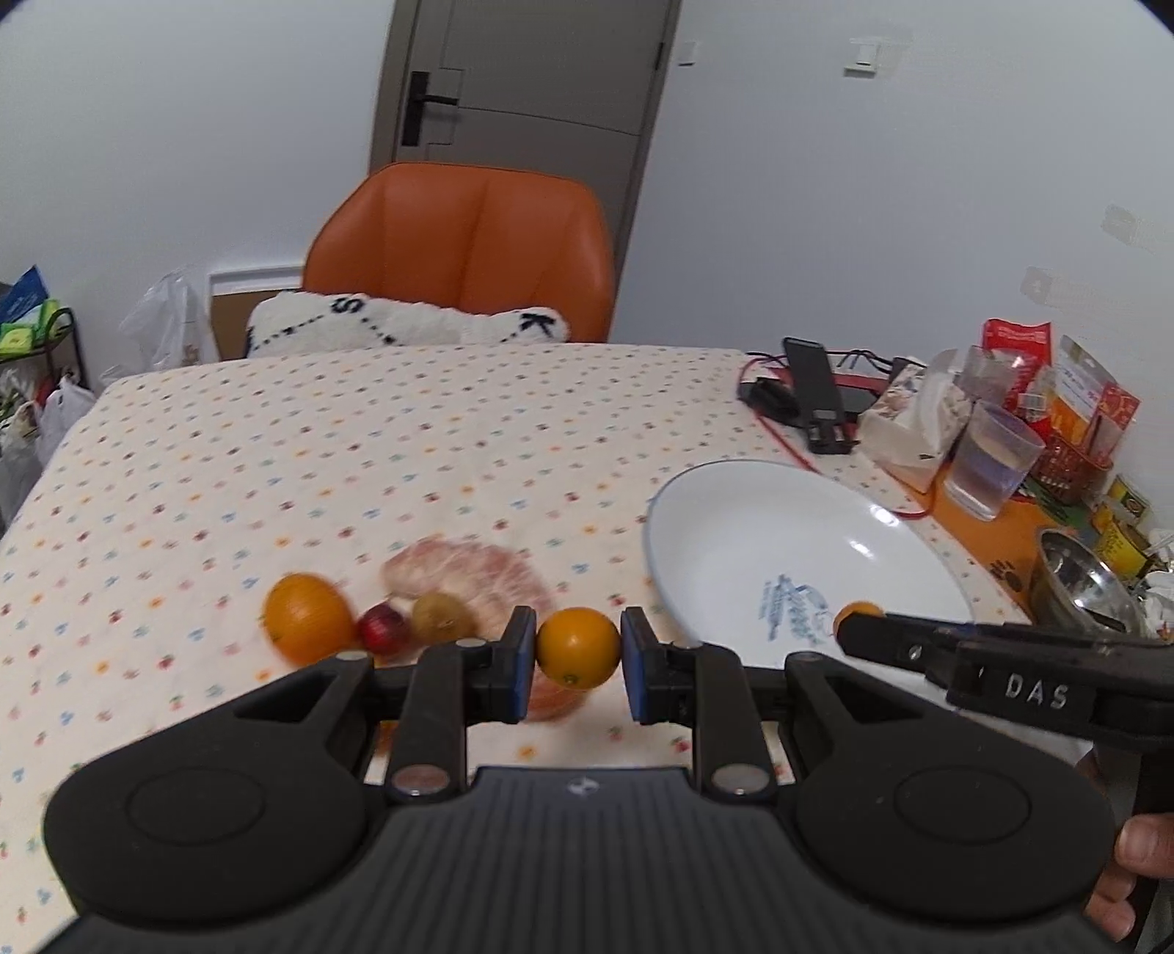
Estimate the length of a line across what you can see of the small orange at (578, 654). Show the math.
Physical size ≈ 2.2 cm
Endpoints: (578, 607), (578, 689)
Size in the image = 689 - 607 = 82 px
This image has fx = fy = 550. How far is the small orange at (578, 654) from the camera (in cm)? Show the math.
Distance = focal length × physical size / size in the image = 550 × 2.2 / 82 = 14.8 cm
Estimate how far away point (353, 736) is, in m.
0.08
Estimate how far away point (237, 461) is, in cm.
31.1
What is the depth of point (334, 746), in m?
0.07
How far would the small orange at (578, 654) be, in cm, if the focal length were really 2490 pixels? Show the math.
Distance = focal length × physical size / size in the image = 2490 × 2.2 / 82 = 66.8 cm
